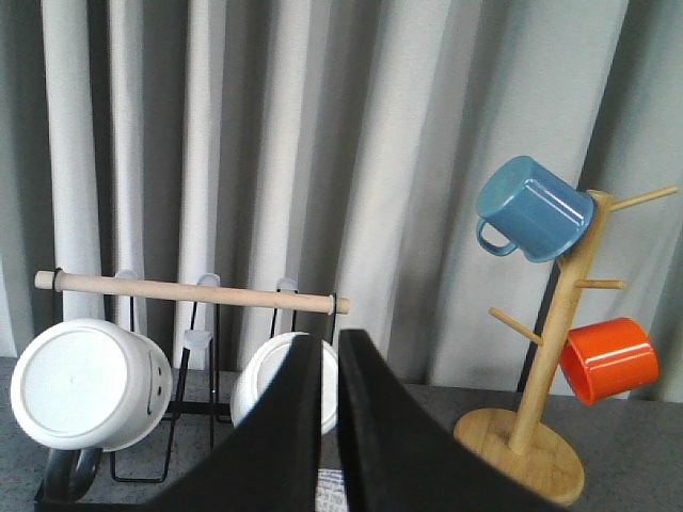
I need the depth offset of the point at column 314, row 191 relative to the point at column 656, row 196, please. Measure in cm. Reply in plain English.
Roughly 10.4 centimeters farther from the camera.

Tell me: the point at column 599, row 451 or the point at column 238, row 403, which is nearer the camera? Reply in plain English.
The nearer one is the point at column 238, row 403.

Does the point at column 367, row 312 appear deeper in the image than the point at column 36, row 478?
Yes.

Give me the range from the camera to the point at column 227, row 66. Measure in cm. Reply in plain English.
Its depth is about 49.7 centimeters.

How far does the point at column 314, row 191 sit from the point at column 367, row 312? Measure in cm. Reply in plain English.
I'd say 15.6 centimeters.

